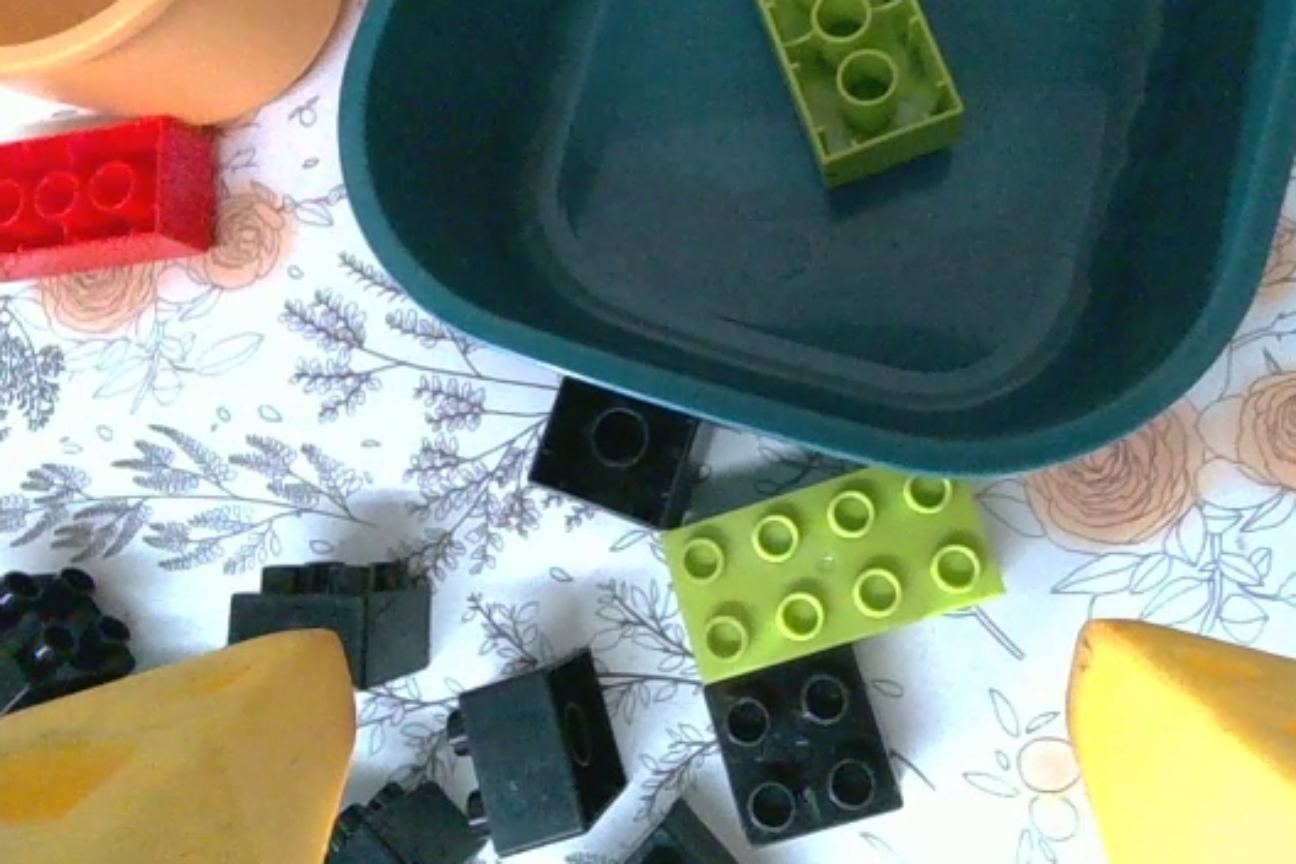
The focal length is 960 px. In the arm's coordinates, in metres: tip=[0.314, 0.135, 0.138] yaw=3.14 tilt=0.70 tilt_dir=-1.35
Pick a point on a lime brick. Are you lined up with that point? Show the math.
Lime brick: pixel (845, 23)
Going straight down, the gripper lands at: (801, 611)
Gap right in the image ≈ 0.016 m
Gap up in the image ≈ 0.128 m
Image right, in the arm's axes = (cos(yaw), sin(yaw)) = (cos(3.14), sin(3.14)) = (-1.000, 0.002)
Image up, in the arm's axes = (-sin(yaw), cos(yaw)) = (-0.002, -1.000)
Move = gap right * image right + gap up * image up = 0.016 * (-1.000, 0.002) + 0.128 * (-0.002, -1.000) = (-0.016, -0.128) m
New position = tip + move = (0.314, 0.135) + (-0.016, -0.128) = (0.298, 0.007) m
Distance to move = sqrt((-0.016)^2 + (-0.128)^2) = 0.129 m
Lined up (within 0.02 m)? 0.129 >= 0.02, so no
